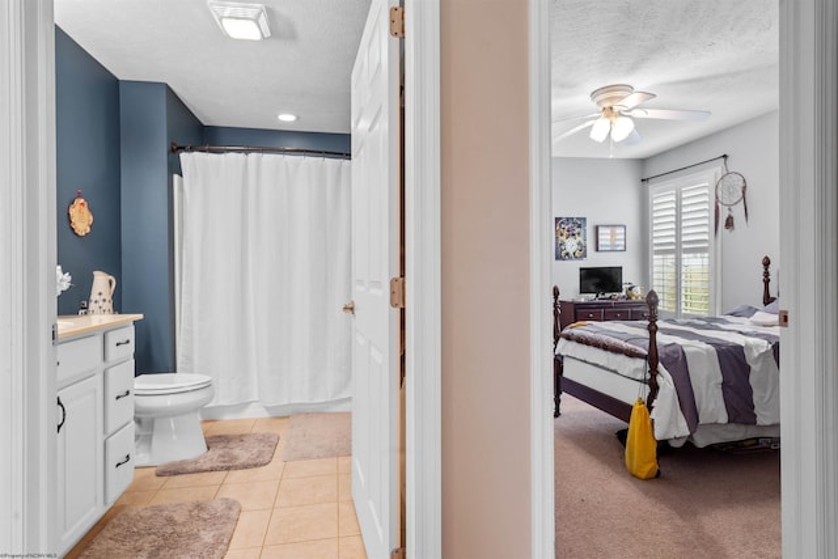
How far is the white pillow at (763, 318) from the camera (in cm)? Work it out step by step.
Edge pixels: (750, 317), (779, 321)
Physical size ~ 21.2 cm
Apparent size = sqrt((779 - 750)**2 + (321 - 317)**2) = 29 px
Focal length ~ 460 px
Depth = focal length * physical size / apparent size = 460 * 21.2 / 29 = 336.3 cm
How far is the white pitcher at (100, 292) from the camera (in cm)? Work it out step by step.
Edge pixels: (102, 271), (98, 314)
Physical size ~ 24.6 cm
Apparent size = sqrt((102 - 98)**2 + (314 - 271)**2) = 43 px
Depth = focal length * physical size / apparent size = 460 * 24.6 / 43 = 263.2 cm
